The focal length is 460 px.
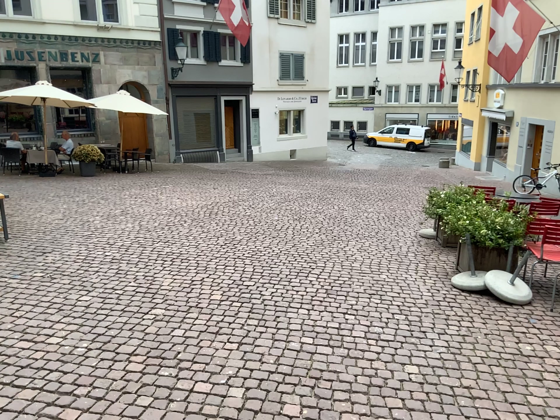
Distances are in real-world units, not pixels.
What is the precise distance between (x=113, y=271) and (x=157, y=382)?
228 centimetres

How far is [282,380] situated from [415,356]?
3.39 ft

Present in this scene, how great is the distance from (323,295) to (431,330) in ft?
3.43

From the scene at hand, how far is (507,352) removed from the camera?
340cm

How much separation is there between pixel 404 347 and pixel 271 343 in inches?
38.5

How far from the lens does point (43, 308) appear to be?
12.3 ft

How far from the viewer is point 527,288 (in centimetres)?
462

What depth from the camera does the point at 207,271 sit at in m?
4.90

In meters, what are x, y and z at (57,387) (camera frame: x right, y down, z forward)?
(-1.24, 1.00, 2.62)

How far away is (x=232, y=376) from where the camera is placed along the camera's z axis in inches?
112

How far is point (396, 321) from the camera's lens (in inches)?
152

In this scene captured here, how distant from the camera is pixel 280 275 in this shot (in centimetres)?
488

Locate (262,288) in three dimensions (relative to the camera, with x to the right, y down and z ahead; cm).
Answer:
(-12, 76, 446)

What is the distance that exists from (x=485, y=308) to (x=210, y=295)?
253 cm

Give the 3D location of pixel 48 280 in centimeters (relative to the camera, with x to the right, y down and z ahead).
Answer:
(-216, 66, 441)

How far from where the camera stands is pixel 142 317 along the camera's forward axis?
365 cm

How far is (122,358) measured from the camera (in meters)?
2.99
